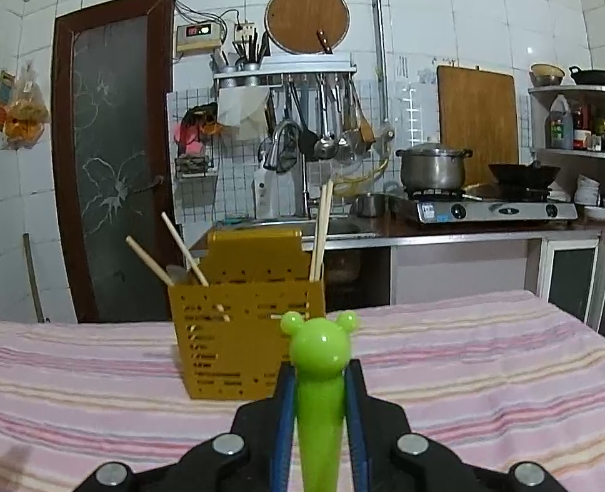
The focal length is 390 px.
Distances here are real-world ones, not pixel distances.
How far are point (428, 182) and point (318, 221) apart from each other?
100.2 cm

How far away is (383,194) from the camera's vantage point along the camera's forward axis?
162.9 centimetres

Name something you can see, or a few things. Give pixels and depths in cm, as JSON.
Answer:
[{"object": "green bear-handled fork", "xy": [318, 423], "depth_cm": 10.3}]

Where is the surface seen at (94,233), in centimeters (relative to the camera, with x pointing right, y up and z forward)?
(-101.3, 7.4, 168.5)

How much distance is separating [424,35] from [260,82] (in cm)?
80.5

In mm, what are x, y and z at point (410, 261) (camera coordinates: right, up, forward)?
(342, -48, 1192)

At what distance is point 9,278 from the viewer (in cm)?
146.9

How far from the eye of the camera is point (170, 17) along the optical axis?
57.96 inches

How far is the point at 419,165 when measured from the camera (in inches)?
51.65

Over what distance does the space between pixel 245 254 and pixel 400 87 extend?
1.470m

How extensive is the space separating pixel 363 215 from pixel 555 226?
0.781 meters

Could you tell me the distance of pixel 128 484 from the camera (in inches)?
2.28

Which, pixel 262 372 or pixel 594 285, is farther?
pixel 594 285

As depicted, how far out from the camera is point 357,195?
1.635m

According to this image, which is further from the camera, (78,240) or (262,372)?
(78,240)

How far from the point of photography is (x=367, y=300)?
4.380 ft

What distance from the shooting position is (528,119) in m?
1.666
